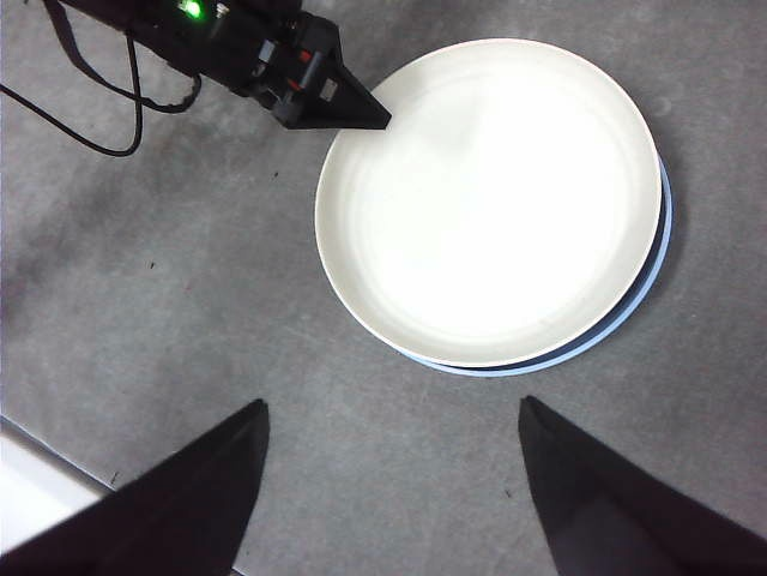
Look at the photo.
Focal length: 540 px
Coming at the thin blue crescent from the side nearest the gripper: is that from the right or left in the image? left
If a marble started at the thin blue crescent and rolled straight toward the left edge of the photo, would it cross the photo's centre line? yes
